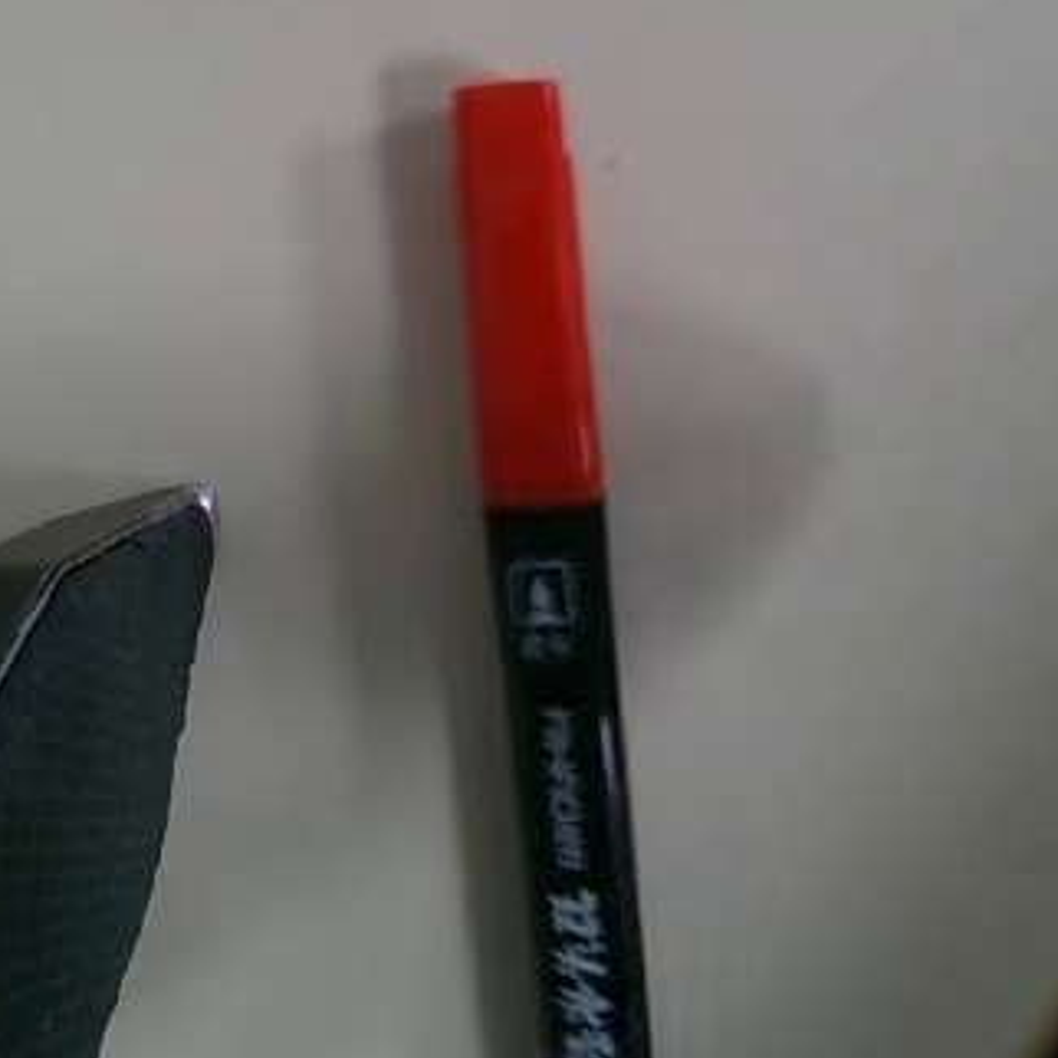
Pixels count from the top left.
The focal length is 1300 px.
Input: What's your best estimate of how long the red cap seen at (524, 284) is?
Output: close to 3.6 centimetres
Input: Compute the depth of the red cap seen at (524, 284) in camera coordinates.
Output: About 10.8 centimetres from the camera.
